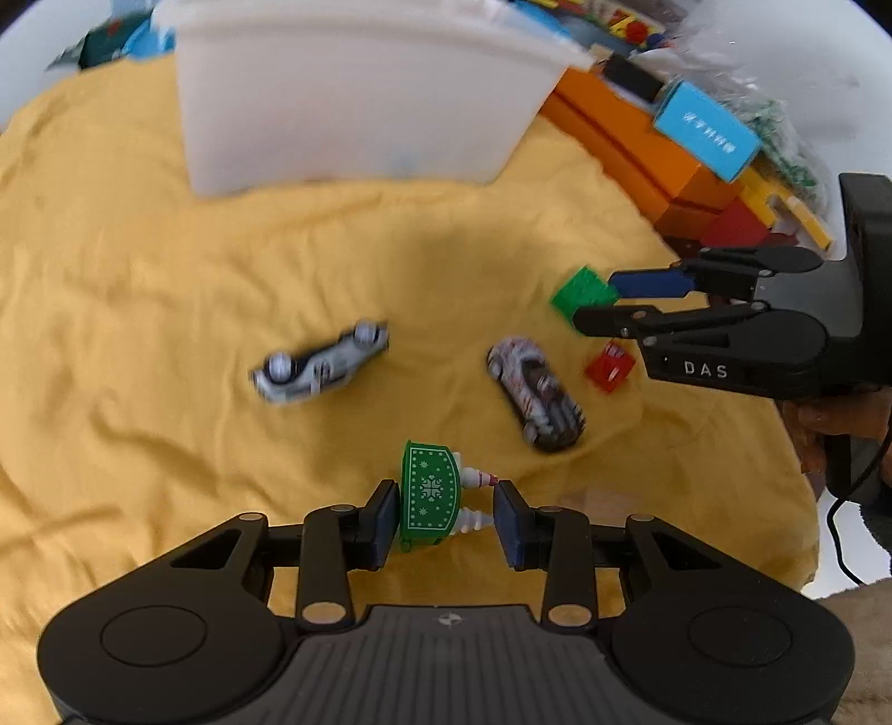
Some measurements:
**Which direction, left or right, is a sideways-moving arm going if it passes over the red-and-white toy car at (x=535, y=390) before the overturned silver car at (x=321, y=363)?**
left

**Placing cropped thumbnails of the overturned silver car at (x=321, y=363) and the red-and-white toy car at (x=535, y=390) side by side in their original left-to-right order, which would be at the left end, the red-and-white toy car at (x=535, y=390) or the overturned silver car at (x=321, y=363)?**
the overturned silver car

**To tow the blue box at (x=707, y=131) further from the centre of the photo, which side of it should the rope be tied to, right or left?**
right

